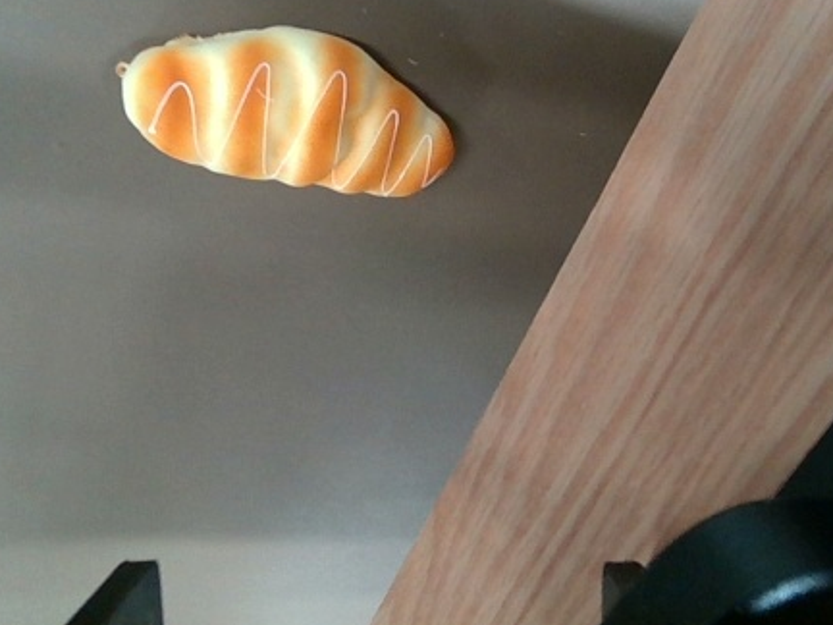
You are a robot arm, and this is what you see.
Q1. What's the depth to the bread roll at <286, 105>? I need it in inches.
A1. Approx. 11.1 in.

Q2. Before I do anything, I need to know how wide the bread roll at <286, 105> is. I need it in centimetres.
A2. Approx. 5.8 cm.

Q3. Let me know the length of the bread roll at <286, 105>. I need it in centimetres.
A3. Approx. 13.1 cm.

